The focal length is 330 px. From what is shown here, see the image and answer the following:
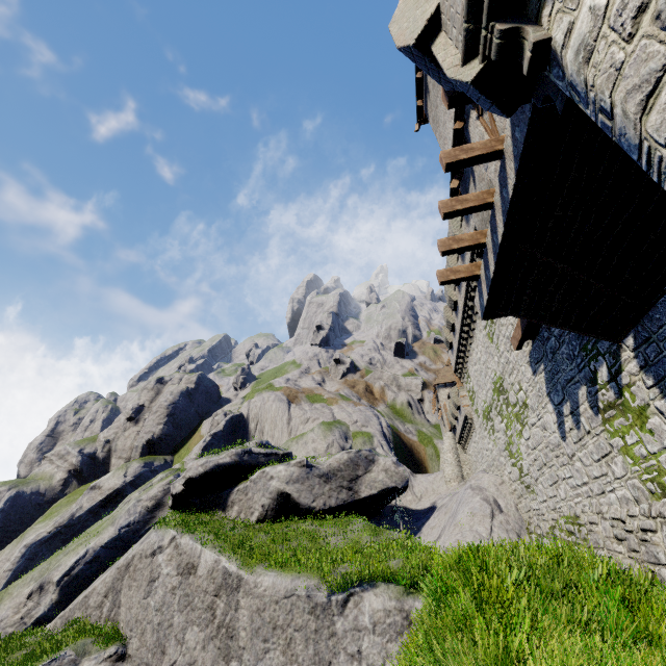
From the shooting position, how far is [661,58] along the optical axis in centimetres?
233

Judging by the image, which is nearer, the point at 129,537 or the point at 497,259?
the point at 497,259

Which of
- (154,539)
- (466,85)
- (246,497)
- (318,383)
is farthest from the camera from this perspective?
(318,383)

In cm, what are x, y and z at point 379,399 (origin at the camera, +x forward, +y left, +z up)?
(6519, -907, -1294)

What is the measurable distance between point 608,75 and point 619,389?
906cm

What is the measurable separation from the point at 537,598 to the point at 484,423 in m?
19.6

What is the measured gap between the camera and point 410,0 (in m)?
6.18

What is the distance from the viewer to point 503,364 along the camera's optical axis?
18.4 meters

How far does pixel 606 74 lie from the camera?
9.33 feet

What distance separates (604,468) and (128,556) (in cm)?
2842

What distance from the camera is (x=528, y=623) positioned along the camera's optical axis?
5363 mm

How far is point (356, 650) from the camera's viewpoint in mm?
13258

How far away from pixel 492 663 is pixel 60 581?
123 feet

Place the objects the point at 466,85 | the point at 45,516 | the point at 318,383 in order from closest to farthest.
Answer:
the point at 466,85 → the point at 45,516 → the point at 318,383

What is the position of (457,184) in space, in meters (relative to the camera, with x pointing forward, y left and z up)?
(13.97, -5.22, 6.22)

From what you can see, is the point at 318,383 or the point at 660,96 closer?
the point at 660,96

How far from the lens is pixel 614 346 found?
29.3 ft

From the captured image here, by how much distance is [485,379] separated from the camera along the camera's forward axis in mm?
22656

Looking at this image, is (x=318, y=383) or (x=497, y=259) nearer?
(x=497, y=259)

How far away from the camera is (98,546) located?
3048cm

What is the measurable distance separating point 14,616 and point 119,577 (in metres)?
11.7

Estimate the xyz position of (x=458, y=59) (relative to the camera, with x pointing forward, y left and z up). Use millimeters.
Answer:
(4812, -1812, 3948)

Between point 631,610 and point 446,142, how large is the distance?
17552 mm
